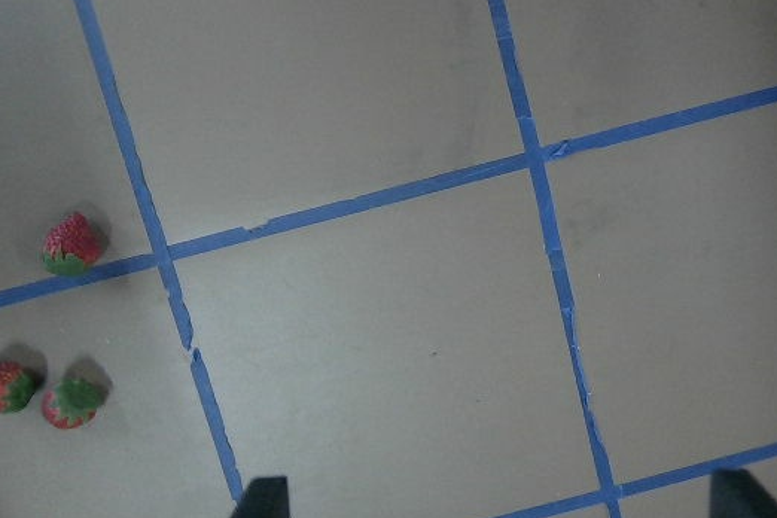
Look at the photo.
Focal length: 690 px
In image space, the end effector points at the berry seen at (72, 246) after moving up.
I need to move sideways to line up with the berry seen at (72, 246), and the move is 234 millimeters left.
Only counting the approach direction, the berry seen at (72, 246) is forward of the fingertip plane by 249 millimeters.
